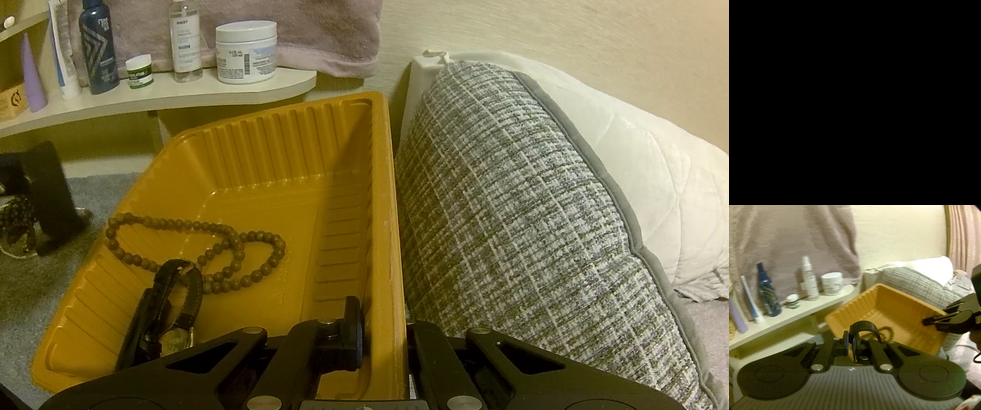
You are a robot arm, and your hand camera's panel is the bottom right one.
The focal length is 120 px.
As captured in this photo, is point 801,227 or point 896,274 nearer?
point 801,227

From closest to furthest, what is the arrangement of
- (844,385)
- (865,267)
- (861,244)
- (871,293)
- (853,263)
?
(844,385)
(871,293)
(853,263)
(861,244)
(865,267)

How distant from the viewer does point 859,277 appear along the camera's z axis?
0.44m

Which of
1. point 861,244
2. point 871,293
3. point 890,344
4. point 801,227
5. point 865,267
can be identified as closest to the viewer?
point 890,344

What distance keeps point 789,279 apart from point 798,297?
0.06m

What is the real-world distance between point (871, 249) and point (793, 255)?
1.116 ft

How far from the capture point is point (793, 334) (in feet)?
1.13

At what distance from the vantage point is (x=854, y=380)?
50 millimetres

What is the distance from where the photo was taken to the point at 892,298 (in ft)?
1.06

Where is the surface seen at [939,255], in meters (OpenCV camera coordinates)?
(1.211, -0.682, 1.183)

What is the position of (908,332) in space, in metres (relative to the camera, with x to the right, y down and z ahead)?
(0.143, 0.070, 0.271)

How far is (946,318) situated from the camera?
6.54 inches

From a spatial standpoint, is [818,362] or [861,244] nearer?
[818,362]

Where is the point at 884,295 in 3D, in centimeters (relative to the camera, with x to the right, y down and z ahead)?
(9.8, -2.8, 34.8)

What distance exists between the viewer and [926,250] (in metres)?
0.83

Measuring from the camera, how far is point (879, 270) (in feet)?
1.47

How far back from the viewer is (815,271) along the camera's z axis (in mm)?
330

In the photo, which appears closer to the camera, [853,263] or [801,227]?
[801,227]

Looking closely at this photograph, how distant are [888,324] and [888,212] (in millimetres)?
558

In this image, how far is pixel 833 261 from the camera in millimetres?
352

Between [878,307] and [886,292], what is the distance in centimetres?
5.9

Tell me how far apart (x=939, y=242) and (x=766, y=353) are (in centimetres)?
186.6

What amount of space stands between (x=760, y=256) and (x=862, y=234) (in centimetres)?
38.5
